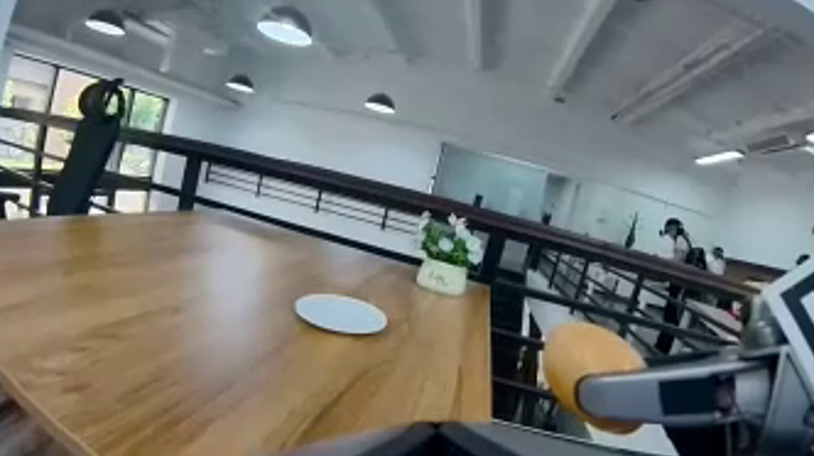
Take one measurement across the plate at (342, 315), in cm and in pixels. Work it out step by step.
Actual size ≈ 15.1 cm
Edges: (297, 315), (386, 315)
Size in pixels = 386 - 297 = 89 px
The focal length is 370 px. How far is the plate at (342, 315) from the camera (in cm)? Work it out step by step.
Distance = focal length * actual size / size in pixels = 370 * 15.1 / 89 = 62.8 cm
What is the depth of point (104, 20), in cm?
337.3
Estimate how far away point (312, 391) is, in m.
0.384
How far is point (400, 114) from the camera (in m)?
5.328
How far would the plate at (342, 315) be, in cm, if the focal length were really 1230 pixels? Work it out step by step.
Distance = focal length * actual size / size in pixels = 1230 * 15.1 / 89 = 208.7 cm
